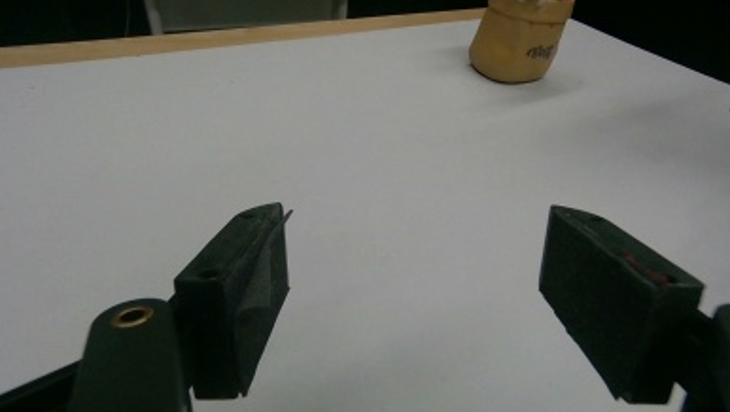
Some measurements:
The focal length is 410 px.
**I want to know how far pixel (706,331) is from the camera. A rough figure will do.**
The depth is 6 centimetres.

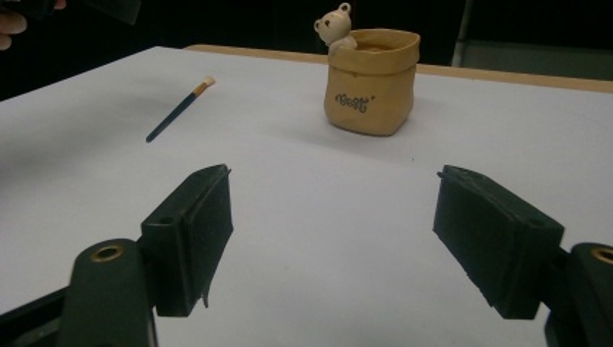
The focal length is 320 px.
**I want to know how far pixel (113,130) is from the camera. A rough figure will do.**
The depth is 35 centimetres.

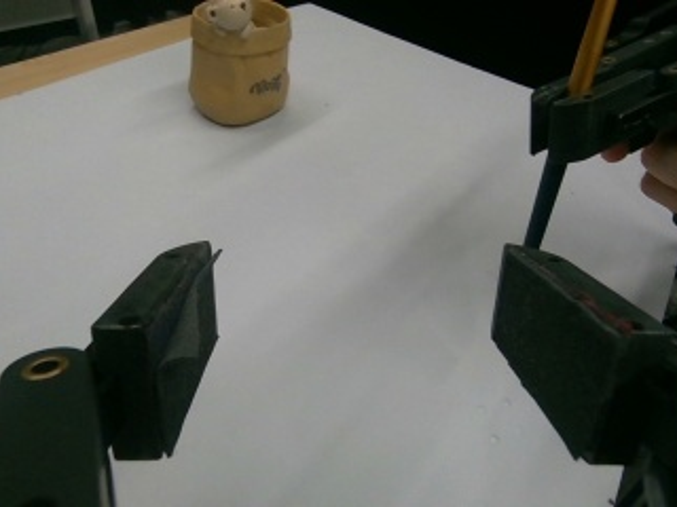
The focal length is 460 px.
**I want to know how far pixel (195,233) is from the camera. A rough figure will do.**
The depth is 29 centimetres.

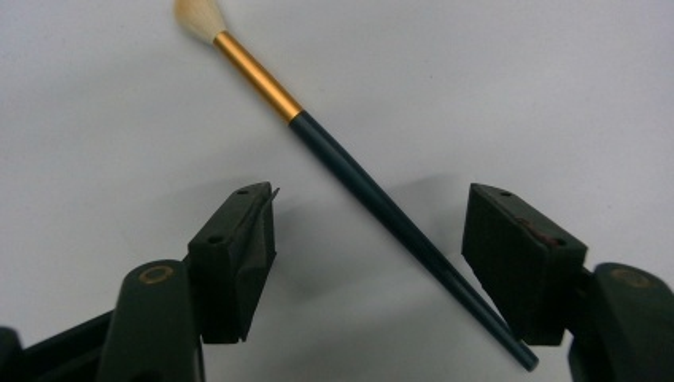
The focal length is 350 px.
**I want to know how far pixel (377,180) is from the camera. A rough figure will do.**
The depth is 11 centimetres.

